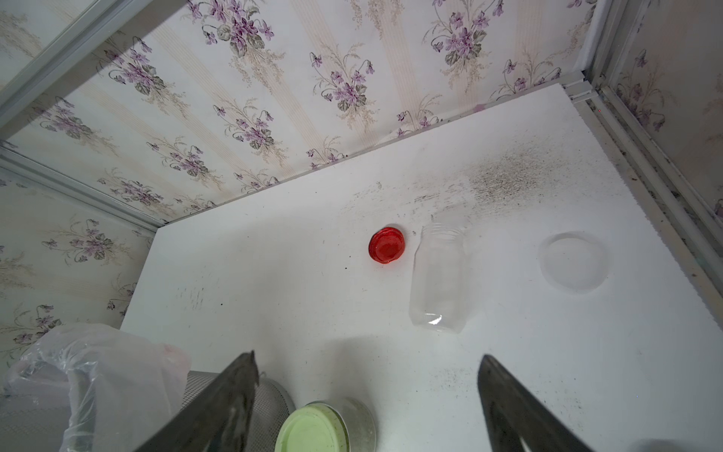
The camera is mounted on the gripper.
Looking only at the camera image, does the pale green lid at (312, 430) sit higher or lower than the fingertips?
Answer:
In the camera image, the pale green lid at (312, 430) appears lower than the fingertips.
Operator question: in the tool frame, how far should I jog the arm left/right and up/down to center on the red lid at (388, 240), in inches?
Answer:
The in-plane displacement from the gripper axis to the red lid at (388, 240) amounts to 1.5 in right and 5.3 in down.
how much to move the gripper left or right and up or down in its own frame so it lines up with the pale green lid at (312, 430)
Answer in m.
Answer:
It's 0.057 m left and 0.219 m down in the gripper's frame.
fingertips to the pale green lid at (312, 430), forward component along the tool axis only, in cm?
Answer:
Something like 8.8 cm.
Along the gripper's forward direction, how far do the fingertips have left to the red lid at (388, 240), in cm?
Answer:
Approximately 32.5 cm.
